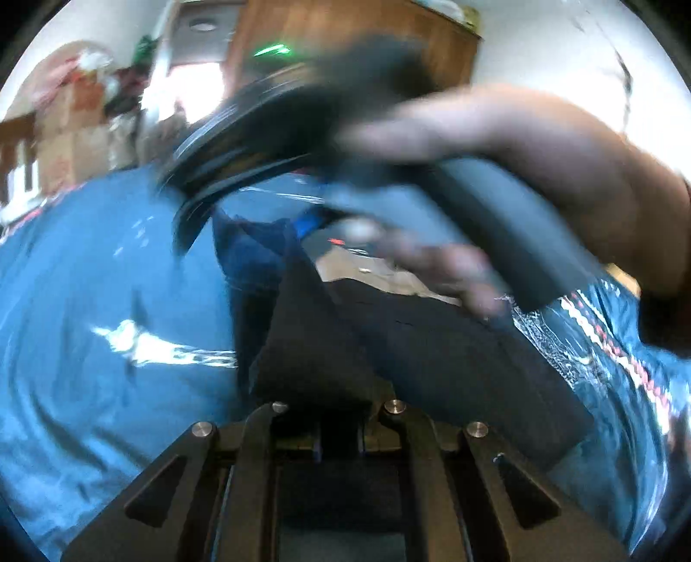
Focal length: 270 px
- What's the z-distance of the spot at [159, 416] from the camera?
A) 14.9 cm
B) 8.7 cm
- A) 14.9 cm
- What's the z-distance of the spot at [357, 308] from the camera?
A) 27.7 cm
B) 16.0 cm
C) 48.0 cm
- A) 27.7 cm
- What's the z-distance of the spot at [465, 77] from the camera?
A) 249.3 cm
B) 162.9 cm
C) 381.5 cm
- B) 162.9 cm
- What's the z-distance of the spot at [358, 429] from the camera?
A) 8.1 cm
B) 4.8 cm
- A) 8.1 cm
